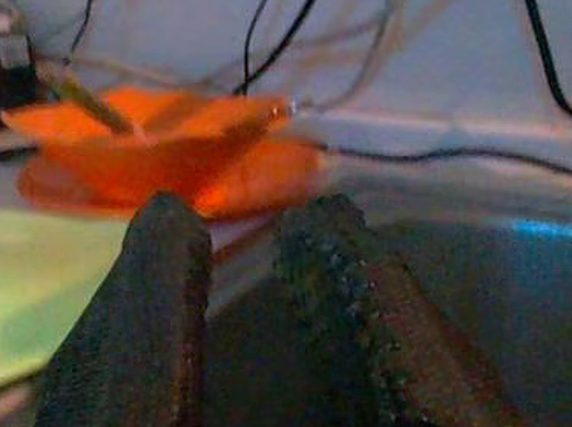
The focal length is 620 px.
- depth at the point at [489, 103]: 0.472 m
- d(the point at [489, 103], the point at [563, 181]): 0.075 m
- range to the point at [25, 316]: 0.244 m
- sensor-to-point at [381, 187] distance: 0.446 m
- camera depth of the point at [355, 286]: 0.076 m
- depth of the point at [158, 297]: 0.071 m
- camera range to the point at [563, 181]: 0.451 m
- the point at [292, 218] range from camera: 0.098 m
